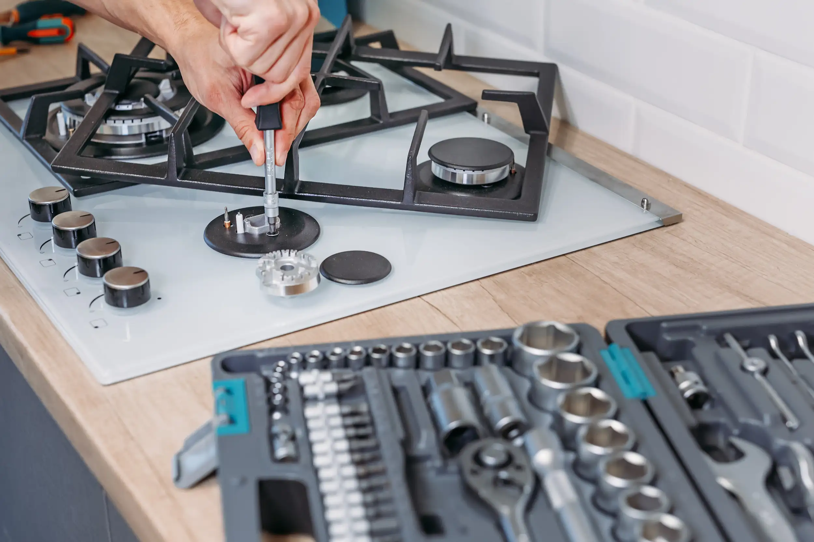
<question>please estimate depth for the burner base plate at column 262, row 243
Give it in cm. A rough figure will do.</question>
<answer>102</answer>
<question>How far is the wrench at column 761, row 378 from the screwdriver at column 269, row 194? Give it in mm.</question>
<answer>382</answer>
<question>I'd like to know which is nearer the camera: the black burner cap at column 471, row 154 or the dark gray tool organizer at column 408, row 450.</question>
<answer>dark gray tool organizer</answer>
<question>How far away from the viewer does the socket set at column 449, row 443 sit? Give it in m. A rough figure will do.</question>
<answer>0.81</answer>
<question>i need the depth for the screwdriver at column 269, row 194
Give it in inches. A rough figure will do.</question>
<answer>40</answer>
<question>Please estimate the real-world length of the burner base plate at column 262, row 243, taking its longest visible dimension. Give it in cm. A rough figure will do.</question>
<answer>9</answer>
